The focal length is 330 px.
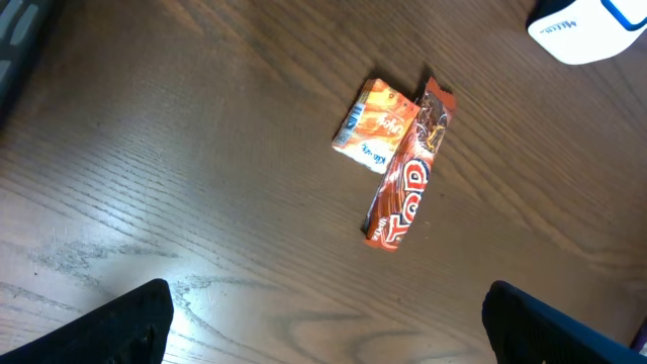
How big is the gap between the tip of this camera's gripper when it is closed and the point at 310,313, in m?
0.282

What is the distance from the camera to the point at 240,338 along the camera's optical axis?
0.336 metres

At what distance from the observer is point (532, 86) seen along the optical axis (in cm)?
37.5

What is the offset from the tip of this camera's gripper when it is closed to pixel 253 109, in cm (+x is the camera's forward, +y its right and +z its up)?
(19.2, -6.3, 9.8)

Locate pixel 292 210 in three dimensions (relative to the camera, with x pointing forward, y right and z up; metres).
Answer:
(0.321, -0.033, -0.027)

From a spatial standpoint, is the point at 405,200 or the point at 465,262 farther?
the point at 465,262

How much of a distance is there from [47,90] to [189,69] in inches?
3.98

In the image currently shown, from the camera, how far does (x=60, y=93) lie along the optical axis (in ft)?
0.793

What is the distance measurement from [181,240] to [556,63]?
450mm

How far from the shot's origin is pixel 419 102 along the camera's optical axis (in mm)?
317

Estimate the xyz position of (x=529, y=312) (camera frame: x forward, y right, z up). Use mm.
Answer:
(75, 47, -30)

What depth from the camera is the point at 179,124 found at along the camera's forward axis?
272 mm

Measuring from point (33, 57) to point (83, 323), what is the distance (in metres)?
0.257

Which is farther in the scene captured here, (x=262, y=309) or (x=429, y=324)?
(x=429, y=324)

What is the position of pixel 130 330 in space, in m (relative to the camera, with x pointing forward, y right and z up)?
(0.080, -0.048, -0.036)

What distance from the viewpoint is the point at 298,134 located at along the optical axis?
0.305 m

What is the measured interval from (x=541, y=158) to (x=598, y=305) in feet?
0.992

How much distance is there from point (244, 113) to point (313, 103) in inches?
2.51

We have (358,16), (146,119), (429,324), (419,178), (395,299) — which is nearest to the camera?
(146,119)

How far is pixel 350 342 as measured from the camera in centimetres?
38.0

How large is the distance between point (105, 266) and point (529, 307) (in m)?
0.315

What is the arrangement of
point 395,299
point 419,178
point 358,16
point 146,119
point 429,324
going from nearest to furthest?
point 146,119 → point 358,16 → point 419,178 → point 395,299 → point 429,324

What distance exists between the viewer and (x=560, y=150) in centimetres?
41.3

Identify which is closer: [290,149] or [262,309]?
[290,149]

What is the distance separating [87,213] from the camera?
0.266m

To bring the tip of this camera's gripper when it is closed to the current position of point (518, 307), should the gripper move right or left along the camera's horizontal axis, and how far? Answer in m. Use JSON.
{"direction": "right", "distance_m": 0.048}

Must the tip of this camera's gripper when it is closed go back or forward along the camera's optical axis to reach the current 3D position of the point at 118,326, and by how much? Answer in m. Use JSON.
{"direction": "back", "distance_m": 0.019}
